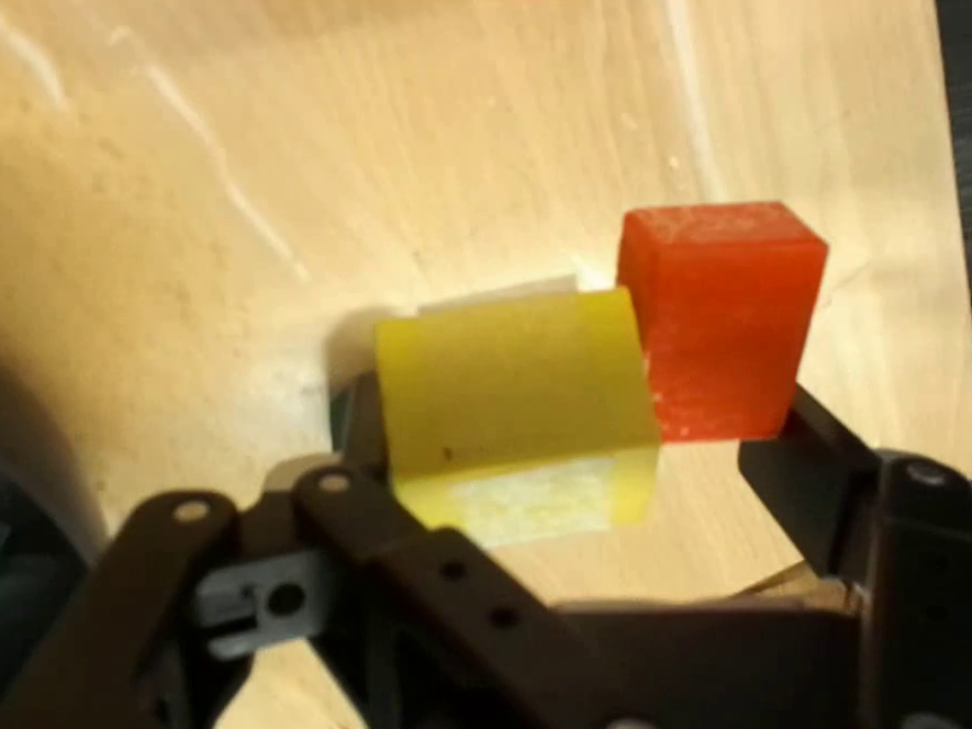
**Question:** Is the red block @ (x=724, y=332)'s center x pixel coordinate less than the yellow block @ (x=511, y=380)'s?
**Answer:** no

**Question:** In a mirror-image copy of the picture, is the yellow block @ (x=511, y=380) farther left than the red block @ (x=724, y=332)?
**Answer:** no

